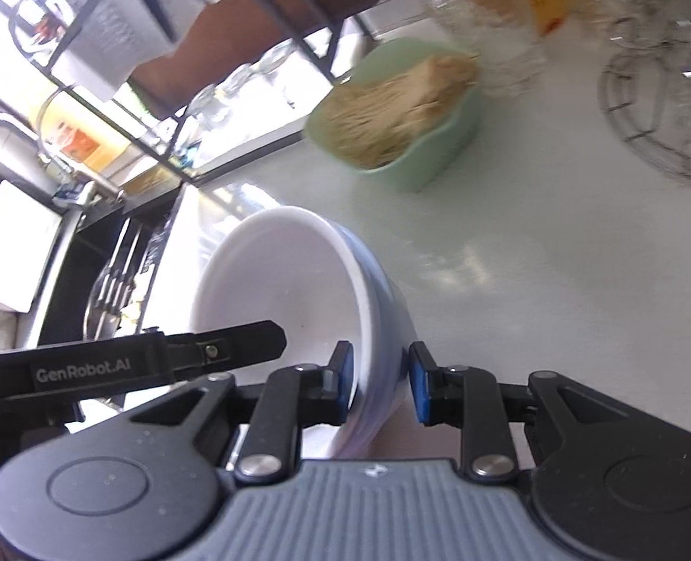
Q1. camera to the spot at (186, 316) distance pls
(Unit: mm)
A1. 440 mm

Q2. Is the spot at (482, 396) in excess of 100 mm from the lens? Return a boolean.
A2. false

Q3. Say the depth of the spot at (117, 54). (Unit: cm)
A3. 34.2 cm

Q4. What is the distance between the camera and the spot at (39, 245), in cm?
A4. 98.1 cm

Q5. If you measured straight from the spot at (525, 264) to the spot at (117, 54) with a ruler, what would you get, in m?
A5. 0.469 m

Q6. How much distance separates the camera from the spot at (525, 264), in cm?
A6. 24.6 cm

